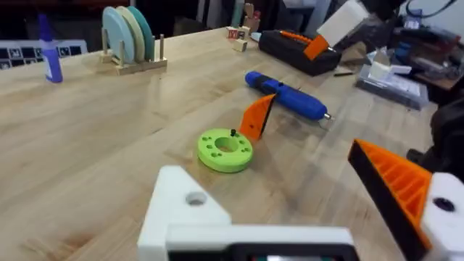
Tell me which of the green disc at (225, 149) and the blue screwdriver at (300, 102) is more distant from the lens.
The blue screwdriver.
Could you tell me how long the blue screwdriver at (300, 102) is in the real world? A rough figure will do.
22 cm.
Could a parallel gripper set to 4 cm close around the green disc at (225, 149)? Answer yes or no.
No.
